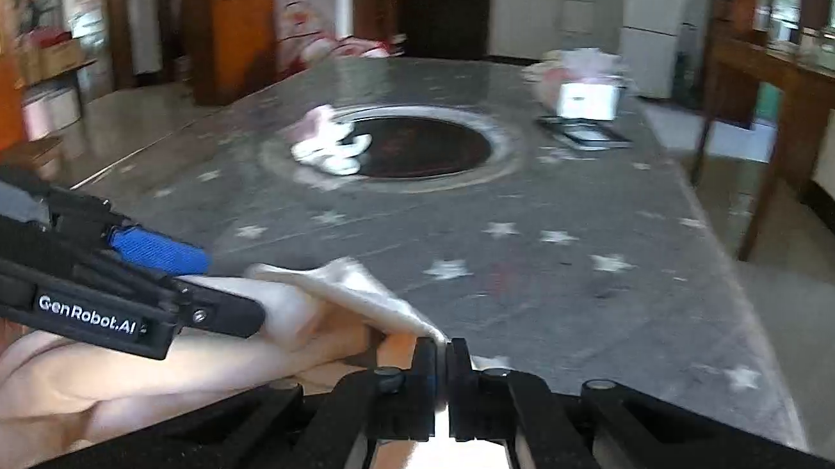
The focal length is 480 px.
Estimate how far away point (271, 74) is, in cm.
367.4
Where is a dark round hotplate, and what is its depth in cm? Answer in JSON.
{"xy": [408, 144], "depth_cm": 56.4}
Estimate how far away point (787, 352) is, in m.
1.147
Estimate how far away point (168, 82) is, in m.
3.836
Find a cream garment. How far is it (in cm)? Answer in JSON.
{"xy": [312, 327], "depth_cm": 21.3}
